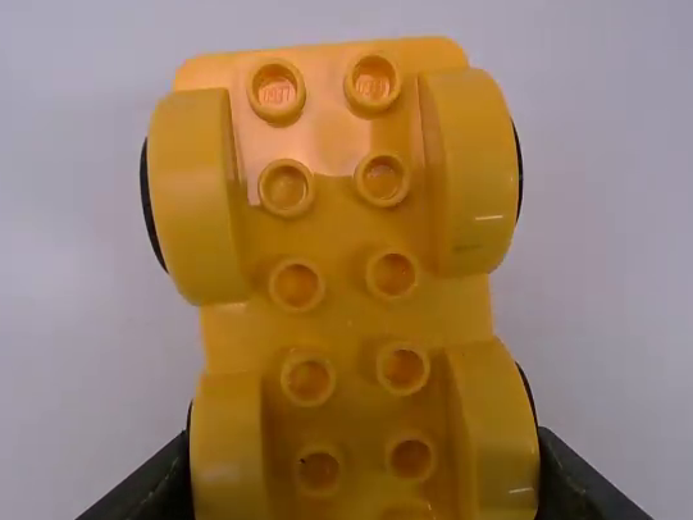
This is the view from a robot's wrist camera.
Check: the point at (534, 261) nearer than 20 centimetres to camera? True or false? True
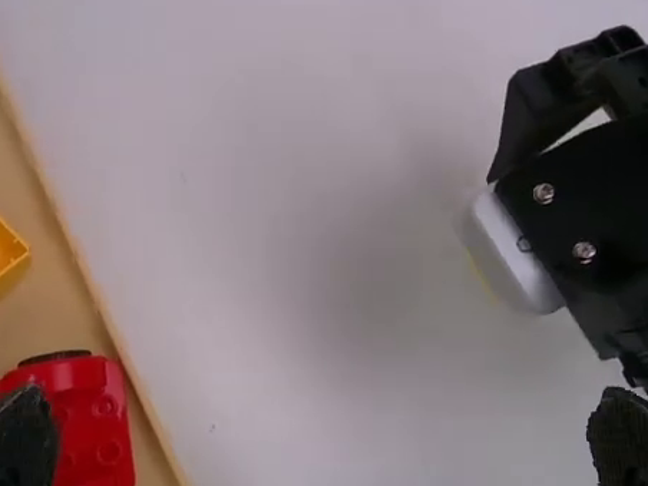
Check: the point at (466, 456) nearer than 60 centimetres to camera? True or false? True
